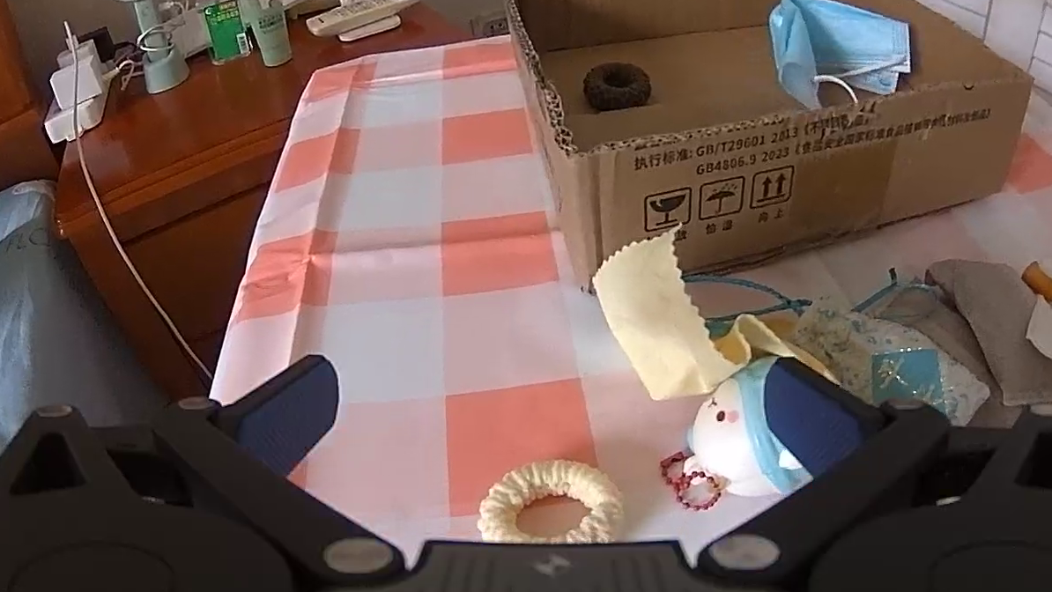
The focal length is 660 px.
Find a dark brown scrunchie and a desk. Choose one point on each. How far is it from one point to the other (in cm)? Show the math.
Dark brown scrunchie: pixel (617, 85), depth: about 41.2 cm
Desk: pixel (401, 178), depth: about 37.9 cm
Difference across the image: about 14.3 cm
Depth difference = 41.2 - 37.9 = 3.3 cm
Distance = sqrt(difference across the image^2 + depth difference^2) = sqrt(14.3^2 + 3.3^2) = 14.7 cm
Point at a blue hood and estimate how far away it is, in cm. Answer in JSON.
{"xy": [740, 440], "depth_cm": 19.1}
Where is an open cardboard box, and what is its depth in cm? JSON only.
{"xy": [806, 178], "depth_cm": 27.5}
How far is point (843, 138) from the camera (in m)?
0.266
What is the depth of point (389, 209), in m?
0.355
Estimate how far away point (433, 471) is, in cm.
23.0
